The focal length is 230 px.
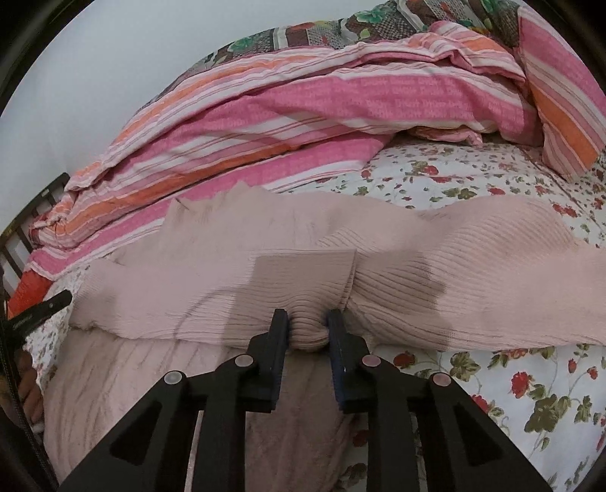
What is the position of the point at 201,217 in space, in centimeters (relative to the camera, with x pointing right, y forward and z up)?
(-13.6, 27.4, 5.1)

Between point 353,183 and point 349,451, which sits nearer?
point 349,451

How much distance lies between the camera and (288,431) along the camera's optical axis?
0.257 feet

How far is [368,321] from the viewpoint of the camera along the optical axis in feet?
0.362

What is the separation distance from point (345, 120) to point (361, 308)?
0.258 metres

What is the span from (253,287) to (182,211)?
21.2cm

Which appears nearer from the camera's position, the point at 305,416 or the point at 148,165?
the point at 305,416

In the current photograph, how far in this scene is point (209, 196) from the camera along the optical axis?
1.042ft

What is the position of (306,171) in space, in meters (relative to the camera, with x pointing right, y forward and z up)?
(-0.002, 0.288, 0.112)

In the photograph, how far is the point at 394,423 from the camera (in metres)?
0.049

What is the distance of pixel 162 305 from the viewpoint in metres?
0.168

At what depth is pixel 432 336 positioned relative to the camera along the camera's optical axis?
93 mm

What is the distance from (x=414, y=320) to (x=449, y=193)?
0.148 m

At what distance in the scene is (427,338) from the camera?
0.093 m

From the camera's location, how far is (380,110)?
0.251 meters

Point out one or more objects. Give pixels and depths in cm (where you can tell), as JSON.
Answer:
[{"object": "pale pink ribbed knit sweater", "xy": [436, 261], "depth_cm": 11.3}, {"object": "floral bedsheet", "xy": [530, 379]}, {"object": "pink-and-orange striped duvet", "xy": [303, 102], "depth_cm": 25.7}]

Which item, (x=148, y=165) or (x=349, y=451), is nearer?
(x=349, y=451)
